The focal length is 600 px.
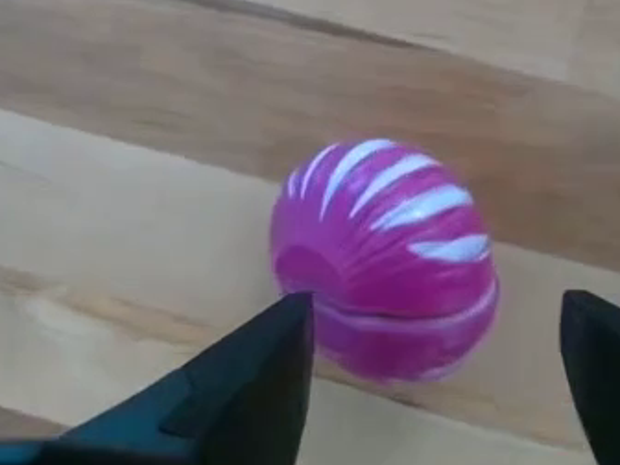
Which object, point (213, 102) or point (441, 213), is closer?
point (441, 213)

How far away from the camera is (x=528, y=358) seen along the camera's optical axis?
6.29 inches

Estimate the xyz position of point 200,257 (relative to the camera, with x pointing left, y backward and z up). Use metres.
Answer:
(0.030, -0.173, -0.007)

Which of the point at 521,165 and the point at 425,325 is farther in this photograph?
the point at 521,165

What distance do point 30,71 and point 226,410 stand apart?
0.455ft

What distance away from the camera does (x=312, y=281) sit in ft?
0.405

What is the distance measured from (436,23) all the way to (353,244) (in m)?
0.067

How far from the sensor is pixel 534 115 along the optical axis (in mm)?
146

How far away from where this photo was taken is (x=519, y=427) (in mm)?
165

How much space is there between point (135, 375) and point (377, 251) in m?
0.102

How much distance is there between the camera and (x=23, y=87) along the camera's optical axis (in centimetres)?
17.3

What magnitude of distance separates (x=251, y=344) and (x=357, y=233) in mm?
39

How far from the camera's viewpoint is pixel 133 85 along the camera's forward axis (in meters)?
0.166

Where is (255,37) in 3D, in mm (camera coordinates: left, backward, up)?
(14, -157, 51)

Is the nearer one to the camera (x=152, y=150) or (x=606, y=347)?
(x=606, y=347)

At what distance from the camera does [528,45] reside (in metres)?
0.143

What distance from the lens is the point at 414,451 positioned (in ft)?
0.567

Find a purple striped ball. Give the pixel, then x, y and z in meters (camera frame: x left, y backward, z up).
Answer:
(386, 257), at (-0.015, -0.114, -0.005)
